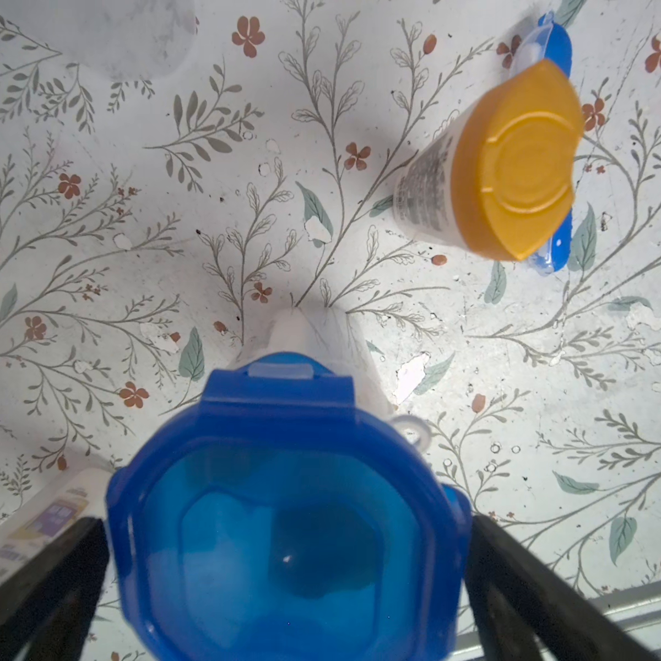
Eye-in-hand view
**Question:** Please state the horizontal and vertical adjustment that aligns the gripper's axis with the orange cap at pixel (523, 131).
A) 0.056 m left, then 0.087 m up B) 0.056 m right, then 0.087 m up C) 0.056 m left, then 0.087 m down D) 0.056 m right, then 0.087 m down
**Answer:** B)

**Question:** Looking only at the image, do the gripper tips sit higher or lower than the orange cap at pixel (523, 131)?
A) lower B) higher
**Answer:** A)

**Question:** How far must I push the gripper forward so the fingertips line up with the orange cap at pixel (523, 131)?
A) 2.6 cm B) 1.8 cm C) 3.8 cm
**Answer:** C)

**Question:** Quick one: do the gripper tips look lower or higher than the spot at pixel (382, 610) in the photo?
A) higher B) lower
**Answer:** A)

